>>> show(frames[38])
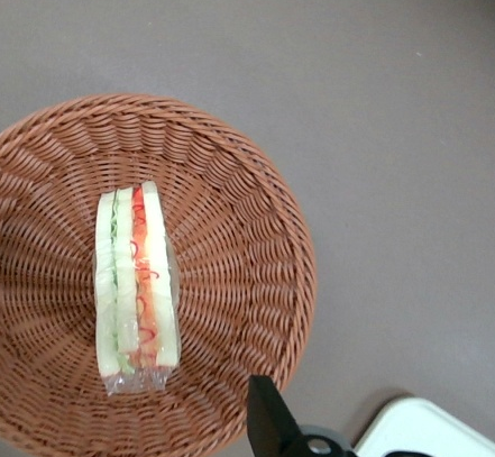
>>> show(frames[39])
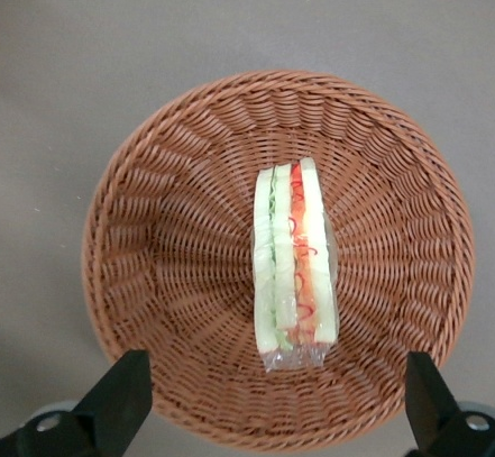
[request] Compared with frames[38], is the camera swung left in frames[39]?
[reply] Yes
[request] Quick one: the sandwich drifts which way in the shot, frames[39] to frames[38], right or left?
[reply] Left
